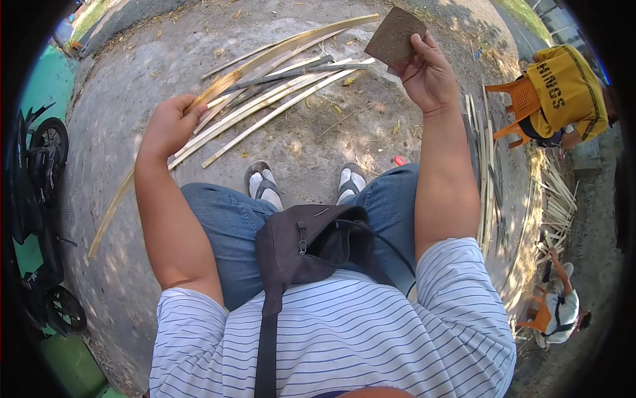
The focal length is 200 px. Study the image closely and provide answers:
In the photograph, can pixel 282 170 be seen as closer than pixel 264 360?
No

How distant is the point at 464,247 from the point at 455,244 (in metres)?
0.02

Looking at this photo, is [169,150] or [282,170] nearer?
[169,150]

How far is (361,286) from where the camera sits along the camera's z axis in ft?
0.93

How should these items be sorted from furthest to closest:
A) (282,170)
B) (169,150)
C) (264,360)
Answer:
(282,170) → (169,150) → (264,360)

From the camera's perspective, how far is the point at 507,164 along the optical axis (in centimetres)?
76.9

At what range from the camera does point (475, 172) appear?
762 millimetres

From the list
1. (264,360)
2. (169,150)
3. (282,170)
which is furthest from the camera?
(282,170)

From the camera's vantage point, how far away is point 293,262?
264mm

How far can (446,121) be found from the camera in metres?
0.24

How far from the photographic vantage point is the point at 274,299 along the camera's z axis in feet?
0.71

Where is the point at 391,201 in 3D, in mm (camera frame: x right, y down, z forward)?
(130, -2, 350)

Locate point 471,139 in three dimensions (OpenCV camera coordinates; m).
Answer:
(0.729, -0.300, 0.737)

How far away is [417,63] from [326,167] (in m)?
0.51

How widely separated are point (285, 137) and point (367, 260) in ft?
1.73

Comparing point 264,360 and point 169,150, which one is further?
point 169,150

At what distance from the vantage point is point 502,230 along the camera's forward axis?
793 mm

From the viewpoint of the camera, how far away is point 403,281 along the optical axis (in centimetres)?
36.7

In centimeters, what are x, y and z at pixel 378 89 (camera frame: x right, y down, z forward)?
(25.1, -48.0, 73.9)

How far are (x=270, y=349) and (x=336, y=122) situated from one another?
28.40 inches

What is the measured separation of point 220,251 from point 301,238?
141 mm

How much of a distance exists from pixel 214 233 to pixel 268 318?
17.1 cm

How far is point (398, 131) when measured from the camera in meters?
0.74
